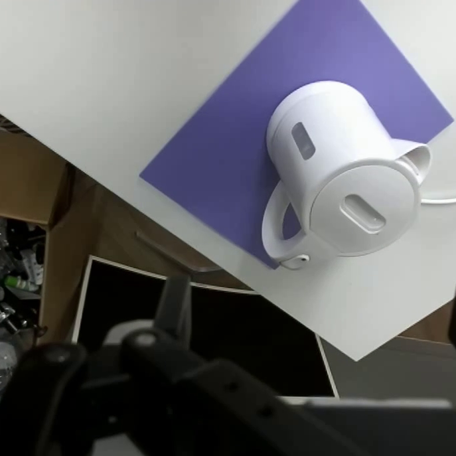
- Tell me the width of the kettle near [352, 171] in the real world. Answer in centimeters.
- 15.3 cm
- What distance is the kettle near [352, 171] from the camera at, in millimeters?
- 450 mm
